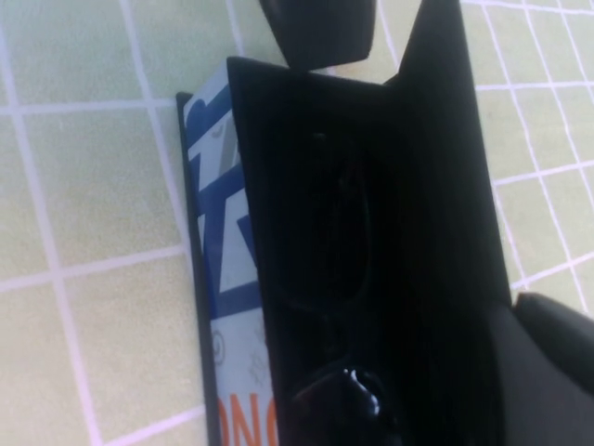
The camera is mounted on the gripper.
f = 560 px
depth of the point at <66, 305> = 6 in
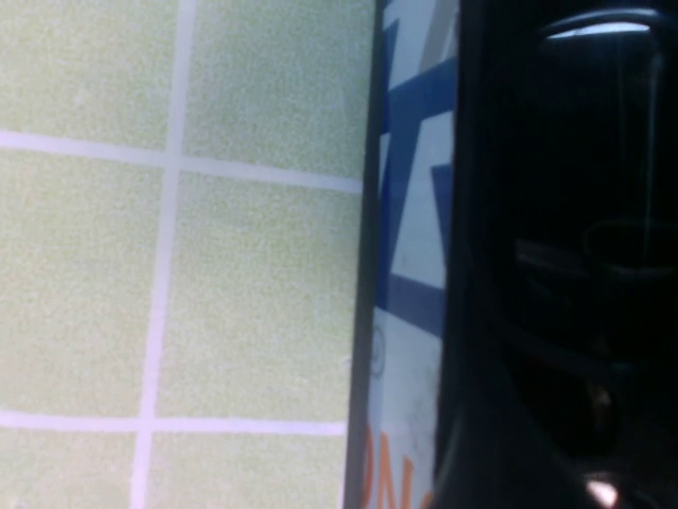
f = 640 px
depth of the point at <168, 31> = 5 in
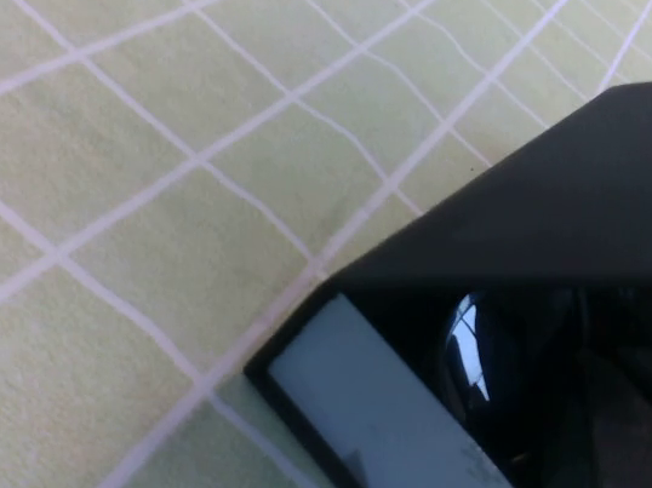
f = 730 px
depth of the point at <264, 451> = 6 in
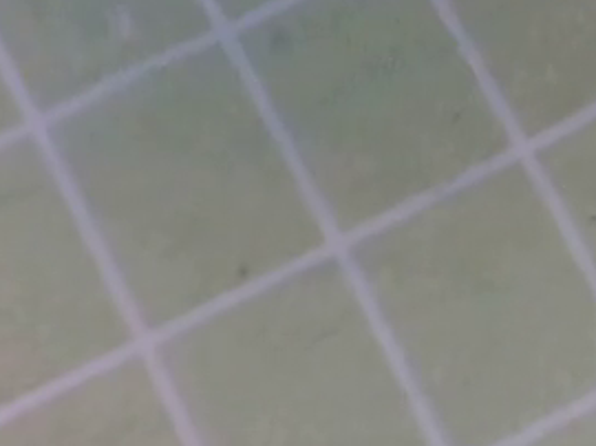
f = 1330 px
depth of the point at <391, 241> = 10 in
